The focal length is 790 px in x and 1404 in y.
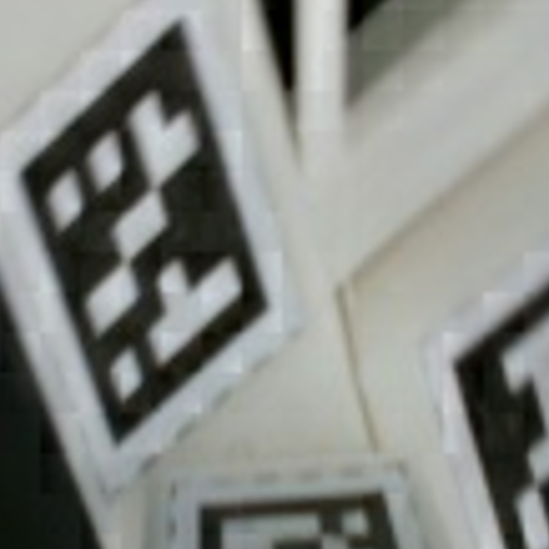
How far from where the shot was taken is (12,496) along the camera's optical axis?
0.198 m

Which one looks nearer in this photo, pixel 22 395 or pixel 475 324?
pixel 475 324

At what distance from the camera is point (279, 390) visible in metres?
0.094

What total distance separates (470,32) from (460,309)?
1.8 cm

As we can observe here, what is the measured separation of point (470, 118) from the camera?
0.095m

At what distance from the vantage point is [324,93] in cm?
9.4

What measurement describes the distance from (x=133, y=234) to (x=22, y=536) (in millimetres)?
126

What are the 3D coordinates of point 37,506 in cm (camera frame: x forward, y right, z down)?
(19.9, -6.0, 3.3)

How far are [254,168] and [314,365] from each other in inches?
0.59

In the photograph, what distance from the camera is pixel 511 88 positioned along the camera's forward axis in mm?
94

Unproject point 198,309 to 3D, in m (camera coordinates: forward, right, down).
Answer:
(0.092, -0.009, 0.002)

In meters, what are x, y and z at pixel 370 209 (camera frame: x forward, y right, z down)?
(0.096, 0.011, -0.004)

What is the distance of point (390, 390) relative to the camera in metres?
0.093

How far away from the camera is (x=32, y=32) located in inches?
3.44

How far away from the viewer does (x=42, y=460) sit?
197 mm

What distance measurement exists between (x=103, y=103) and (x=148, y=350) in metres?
0.017

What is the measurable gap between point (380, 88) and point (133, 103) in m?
0.029

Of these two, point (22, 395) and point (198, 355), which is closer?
point (198, 355)

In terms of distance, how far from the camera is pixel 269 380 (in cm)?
9.3
